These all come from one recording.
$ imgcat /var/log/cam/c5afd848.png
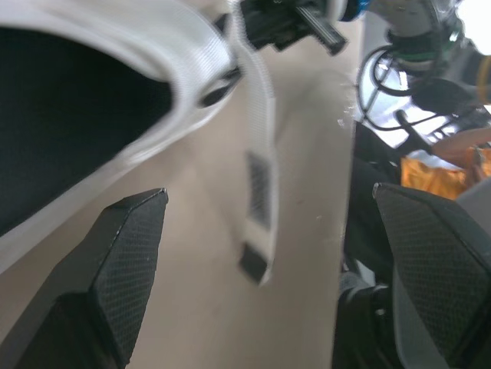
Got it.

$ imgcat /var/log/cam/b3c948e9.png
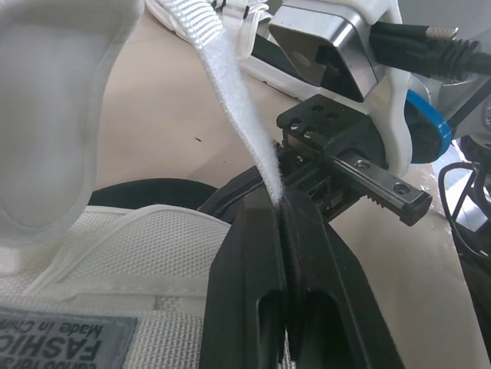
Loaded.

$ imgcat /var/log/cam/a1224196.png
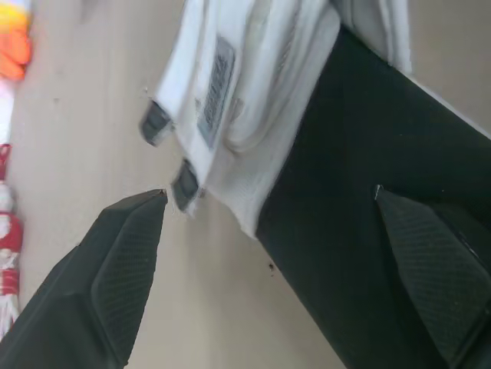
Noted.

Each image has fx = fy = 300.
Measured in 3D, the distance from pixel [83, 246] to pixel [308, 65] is 8.8 centimetres.
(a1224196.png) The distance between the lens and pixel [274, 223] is 11.9 centimetres.
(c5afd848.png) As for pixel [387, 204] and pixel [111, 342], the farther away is pixel [387, 204].
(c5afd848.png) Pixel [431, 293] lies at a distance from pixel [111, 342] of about 7.3 centimetres.
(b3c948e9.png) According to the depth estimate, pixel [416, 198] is 11.2 centimetres from the camera.
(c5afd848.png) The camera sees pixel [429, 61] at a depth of 29.3 centimetres.
